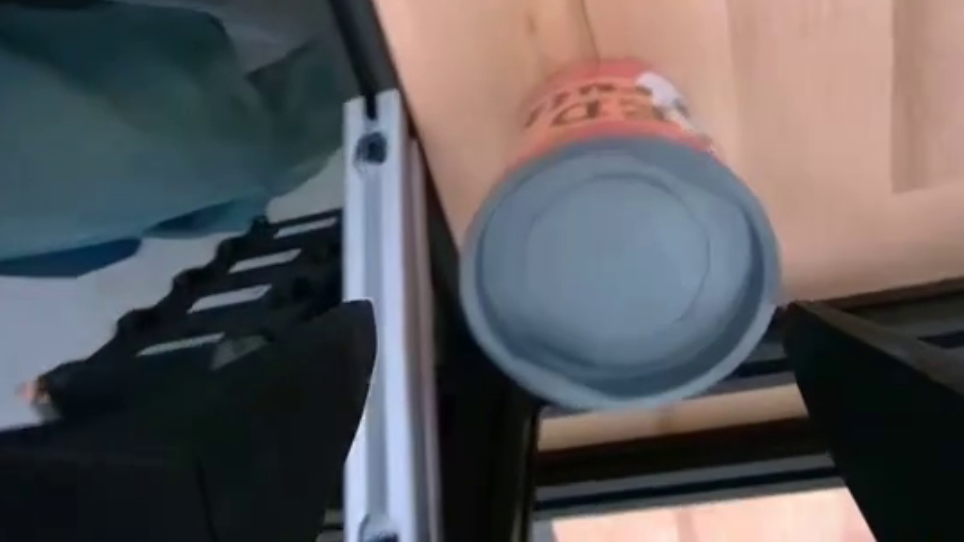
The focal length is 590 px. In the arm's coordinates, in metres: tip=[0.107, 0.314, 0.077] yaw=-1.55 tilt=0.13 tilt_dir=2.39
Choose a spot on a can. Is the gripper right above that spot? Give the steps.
Can: at (623, 278)
Where the gripper would land: (589, 307)
Gap right in the picture ≈ 0.006 m
Gap up in the picture ≈ 0.006 m
Picture right, in the arm's axes = (cos(yaw), sin(yaw)) = (cos(-1.55), sin(-1.55)) = (0.021, -1.000)
Picture up, in the arm's axes = (-sin(yaw), cos(yaw)) = (1.000, 0.021)
Move = gap right × picture right + gap up × picture up = 0.006 × (0.021, -1.000) + 0.006 × (1.000, 0.021) = (0.006, -0.006) m
Target = tip + move = (0.107, 0.314) + (0.006, -0.006) = (0.113, 0.308) m
Length of the move = √(0.006² + (-0.006)²) = 0.008 m
Lined up (within 0.02 m)? 0.008 < 0.02, so yes
